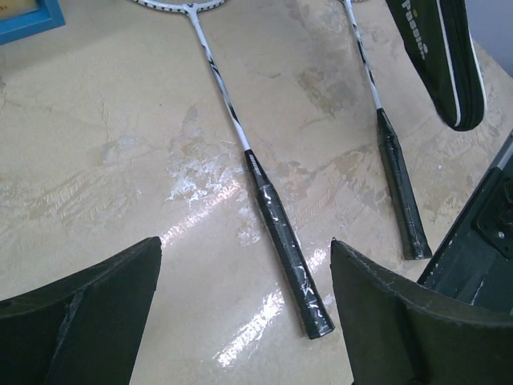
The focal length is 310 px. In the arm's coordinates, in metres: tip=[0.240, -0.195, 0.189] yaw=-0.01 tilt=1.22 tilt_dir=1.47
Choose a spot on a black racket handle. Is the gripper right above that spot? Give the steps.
Black racket handle: pixel (317, 324)
Going straight down, the gripper lands at: (206, 282)
Offset right in the image ~ 0.107 m
Offset up in the image ~ -0.039 m
Image right, in the arm's axes = (cos(yaw), sin(yaw)) = (cos(-0.01), sin(-0.01)) = (1.000, -0.010)
Image up, in the arm's axes = (-sin(yaw), cos(yaw)) = (0.010, 1.000)
Move = offset right * image right + offset up * image up = 0.107 * (1.000, -0.010) + (-0.039) * (0.010, 1.000) = (0.107, -0.040) m
New position = tip + move = (0.240, -0.195) + (0.107, -0.040) = (0.347, -0.235) m
Distance to move = sqrt(0.107**2 + (-0.040)**2) = 0.114 m
Lined up (within 0.02 m)? 0.114 >= 0.02, so no
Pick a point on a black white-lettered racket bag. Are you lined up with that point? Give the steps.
Black white-lettered racket bag: pixel (434, 26)
Going straight down, the gripper lands at: (206, 282)
Offset right in the image ~ 0.181 m
Offset up in the image ~ 0.222 m
Image right, in the arm's axes = (cos(yaw), sin(yaw)) = (cos(-0.01), sin(-0.01)) = (1.000, -0.010)
Image up, in the arm's axes = (-sin(yaw), cos(yaw)) = (0.010, 1.000)
Move = offset right * image right + offset up * image up = 0.181 * (1.000, -0.010) + 0.222 * (0.010, 1.000) = (0.183, 0.220) m
New position = tip + move = (0.240, -0.195) + (0.183, 0.220) = (0.423, 0.025) m
Distance to move = sqrt(0.183**2 + 0.220**2) = 0.286 m
Lined up (within 0.02 m)? 0.286 >= 0.02, so no
